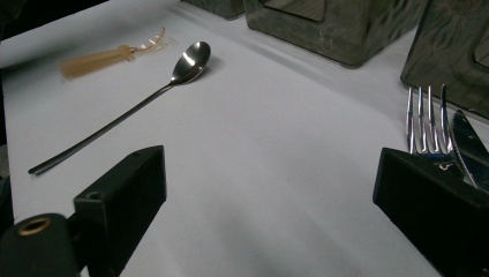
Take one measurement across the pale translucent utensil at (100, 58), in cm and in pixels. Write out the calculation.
Physical size ≈ 12.3 cm
Endpoints: (61, 72), (163, 38)
Apparent size = √((163 − 61)² + (72 − 38)²) = 108 px
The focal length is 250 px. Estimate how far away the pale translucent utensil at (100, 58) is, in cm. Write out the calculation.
Depth = focal length × physical size / apparent size = 250 × 12.3 / 108 = 28.5 cm
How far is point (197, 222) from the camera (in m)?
0.14
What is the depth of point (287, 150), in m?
0.17
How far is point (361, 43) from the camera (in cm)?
19.3
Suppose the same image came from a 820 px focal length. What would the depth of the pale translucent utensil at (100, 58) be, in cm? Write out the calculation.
Depth = focal length × physical size / apparent size = 820 × 12.3 / 108 = 93.4 cm
